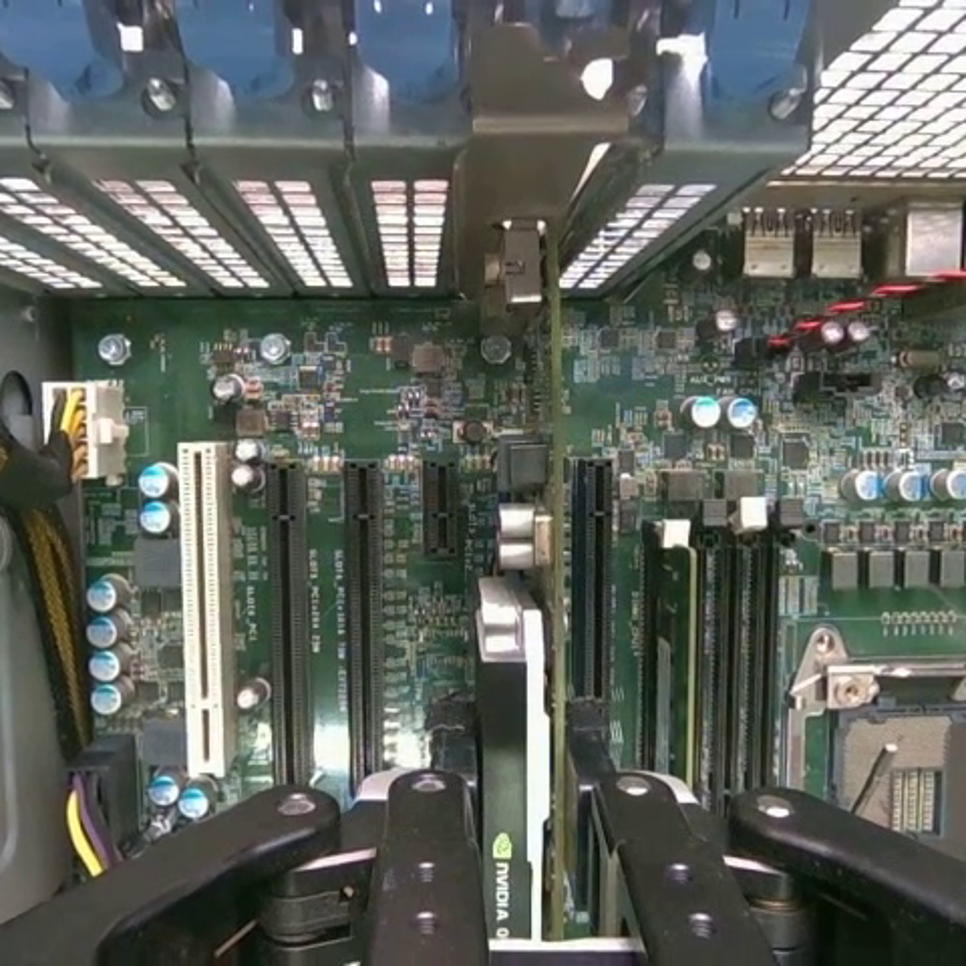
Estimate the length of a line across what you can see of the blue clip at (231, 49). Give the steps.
Actual size ≈ 1.2 cm
Edges: (184, 49), (288, 49)
Apparent size = 288 − 184 = 104 px
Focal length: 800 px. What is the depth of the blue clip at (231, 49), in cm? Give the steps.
Distance = focal length × actual size ÷ apparent size = 800 × 1.2 ÷ 104 = 9.2 cm
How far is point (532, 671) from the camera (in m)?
0.14
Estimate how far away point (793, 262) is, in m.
0.20
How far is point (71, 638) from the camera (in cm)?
20.4
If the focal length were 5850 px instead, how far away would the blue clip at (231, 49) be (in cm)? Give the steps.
Distance = focal length × actual size ÷ apparent size = 5850 × 1.2 ÷ 104 = 67.5 cm
